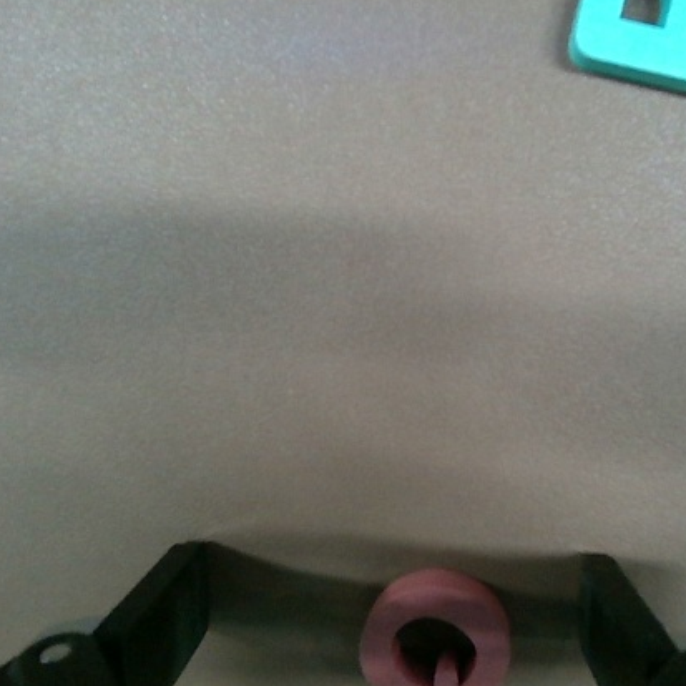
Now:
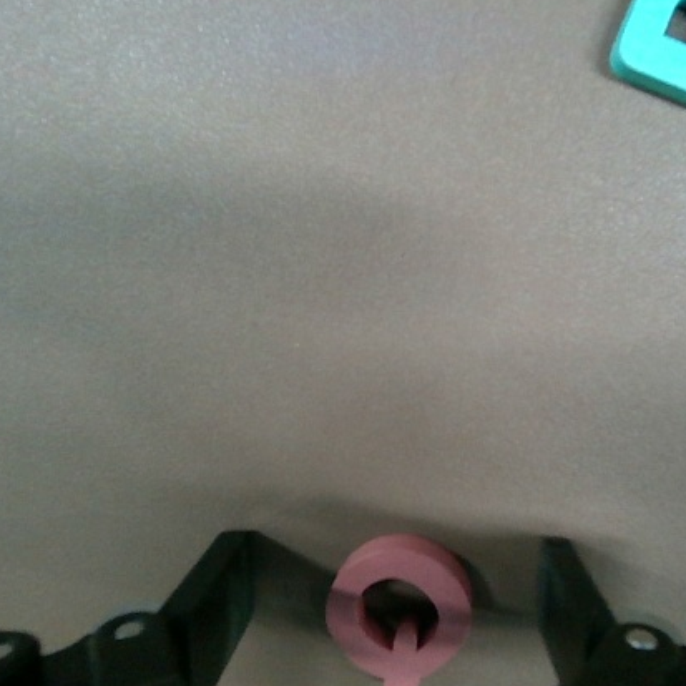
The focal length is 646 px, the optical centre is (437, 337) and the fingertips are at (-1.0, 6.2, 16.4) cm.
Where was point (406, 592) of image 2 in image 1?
[441, 630]
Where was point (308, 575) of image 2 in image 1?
[338, 621]
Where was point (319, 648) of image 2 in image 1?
out of view
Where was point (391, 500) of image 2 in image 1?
[410, 533]
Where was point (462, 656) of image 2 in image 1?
out of view
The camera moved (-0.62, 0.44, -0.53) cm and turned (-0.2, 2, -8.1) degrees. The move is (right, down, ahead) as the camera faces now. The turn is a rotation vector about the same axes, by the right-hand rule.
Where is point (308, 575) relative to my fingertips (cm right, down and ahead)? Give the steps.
Match in image 1: (338, 621)
Lens distortion: small
Without the rotation = (338, 621) rotated by (0.2, -2, 8.1) degrees = (276, 602)
Parallax in x = 276 - 308 = -32 px
Pixels from centre = 276 - 437 = -161 px
Depth = (focal length × move right - pixels from centre × move ahead) / parallax = (646 × (-0.62) - (-161) × (-0.53)) / (-32) = (-400.52 - 85.33) / (-32) = -485.85 / (-32) = 15.2 cm
Right of the camera = (x - centre x) × depth / focal length = (308 - 437) × 15.2 / 646 = -3.0 cm
Down from the camera = (y - centre y) × depth / focal length = (575 - 337) × 15.2 / 646 = 5.6 cm
From the fingertips = (right, down, depth) - fingertips = (-3.0, 5.6, 15.2) - (-1.0, 6.2, 16.4) = (-2.0, -0.6, -1.2) cm
Is that point where the fingertips would close? maybe
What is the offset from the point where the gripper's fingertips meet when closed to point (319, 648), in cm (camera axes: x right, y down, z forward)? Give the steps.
Match in image 1: out of view, so can't triangulate
Depth ≈ 15.2 cm
Right of the camera = (x - centre x) × depth / focal length = (319 - 437) × 15.2 / 646 = -2.8 cm
Down from the camera = (y - centre y) × depth / focal length = (648 - 337) × 15.2 / 646 = 7.3 cm
From the fingertips = (right, down, depth) - fingertips = (-2.8, 7.3, 15.2) - (-1.0, 6.2, 16.4) = (-1.8, 1.1, -1.2) cm
Is that point where the fingertips would close? maybe
